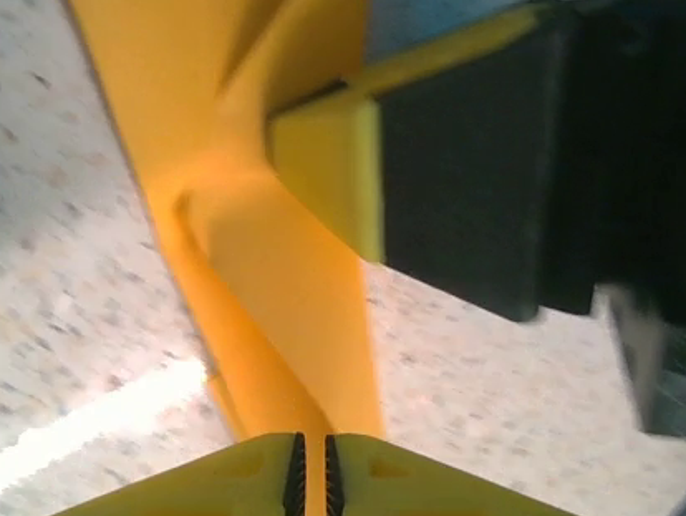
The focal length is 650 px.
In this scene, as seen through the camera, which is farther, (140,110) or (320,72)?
(320,72)

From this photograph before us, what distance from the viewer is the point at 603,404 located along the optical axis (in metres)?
0.285

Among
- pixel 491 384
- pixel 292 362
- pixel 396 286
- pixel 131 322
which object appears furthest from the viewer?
pixel 491 384

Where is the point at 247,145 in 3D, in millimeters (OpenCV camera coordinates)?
(-23, -27, 151)

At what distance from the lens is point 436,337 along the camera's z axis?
20.8 cm

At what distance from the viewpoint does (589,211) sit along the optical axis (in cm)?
12.5

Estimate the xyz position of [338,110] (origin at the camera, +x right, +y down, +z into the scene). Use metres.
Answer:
(-0.001, -0.029, 0.127)

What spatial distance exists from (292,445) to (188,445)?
0.082 metres

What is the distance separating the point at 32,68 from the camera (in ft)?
0.391

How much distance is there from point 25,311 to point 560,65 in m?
0.111

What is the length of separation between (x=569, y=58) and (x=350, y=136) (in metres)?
0.041

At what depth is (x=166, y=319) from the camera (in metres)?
0.147

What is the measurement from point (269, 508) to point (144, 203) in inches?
3.45

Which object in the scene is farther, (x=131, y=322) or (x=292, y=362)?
(x=292, y=362)

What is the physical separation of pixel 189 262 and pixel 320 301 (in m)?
0.041

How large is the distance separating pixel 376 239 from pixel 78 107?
6.6 cm

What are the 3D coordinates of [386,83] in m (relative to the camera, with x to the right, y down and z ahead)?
(0.009, -0.035, 0.127)

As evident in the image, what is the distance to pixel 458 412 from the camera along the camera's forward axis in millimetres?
222

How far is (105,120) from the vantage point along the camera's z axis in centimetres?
13.0

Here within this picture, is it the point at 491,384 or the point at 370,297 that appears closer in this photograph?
the point at 370,297

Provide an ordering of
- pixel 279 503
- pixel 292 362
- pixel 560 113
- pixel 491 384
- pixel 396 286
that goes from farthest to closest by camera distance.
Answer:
pixel 491 384, pixel 396 286, pixel 292 362, pixel 560 113, pixel 279 503

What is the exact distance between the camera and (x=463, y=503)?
0.071 m

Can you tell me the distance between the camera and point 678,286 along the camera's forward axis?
107mm
